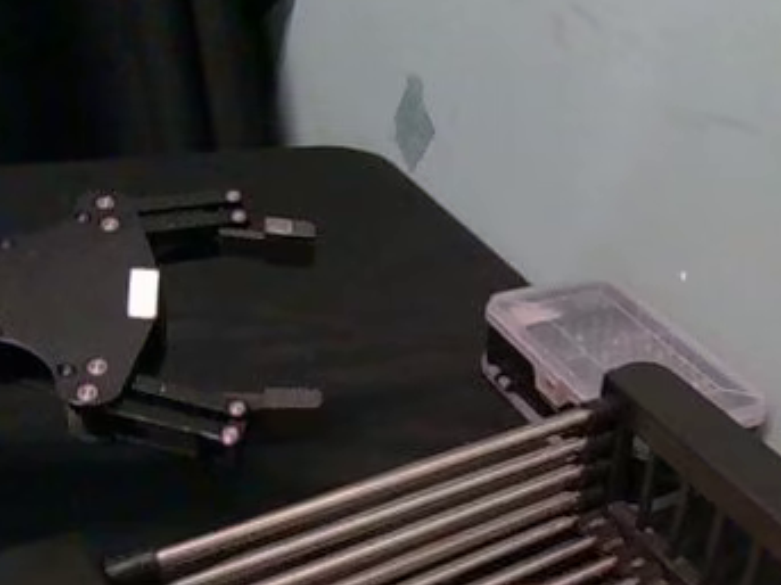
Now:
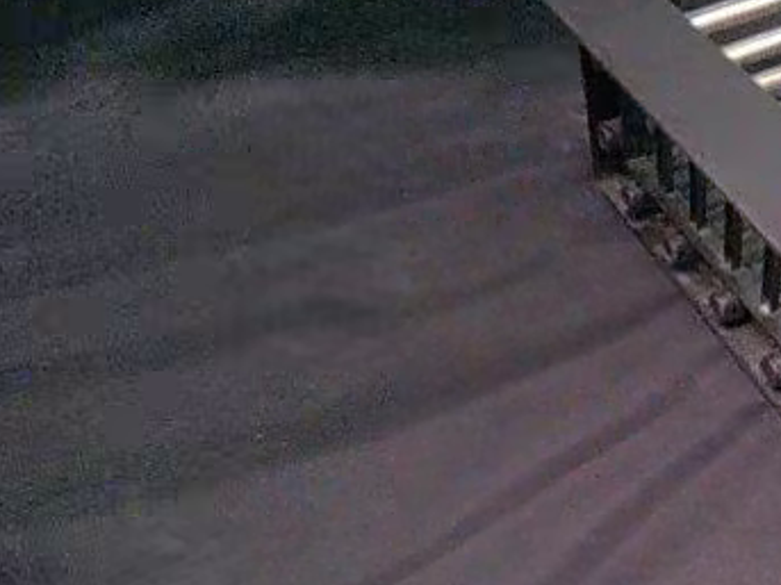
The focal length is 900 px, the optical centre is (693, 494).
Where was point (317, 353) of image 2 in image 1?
out of view
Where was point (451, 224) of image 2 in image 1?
out of view
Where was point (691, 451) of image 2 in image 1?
out of view
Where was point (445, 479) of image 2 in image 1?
out of view
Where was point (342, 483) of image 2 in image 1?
out of view
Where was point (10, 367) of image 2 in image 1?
out of view
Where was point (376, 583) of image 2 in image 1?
out of view
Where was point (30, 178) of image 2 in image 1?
out of view
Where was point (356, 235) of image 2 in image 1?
out of view
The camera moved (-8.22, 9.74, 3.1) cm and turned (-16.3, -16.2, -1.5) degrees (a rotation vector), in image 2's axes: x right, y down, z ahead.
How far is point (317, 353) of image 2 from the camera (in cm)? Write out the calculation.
Match in image 1: out of view, so can't triangulate
Depth by eye ≈ 30.9 cm
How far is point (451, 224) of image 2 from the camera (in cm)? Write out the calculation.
Match in image 1: out of view, so can't triangulate
Depth by eye ≈ 34.5 cm
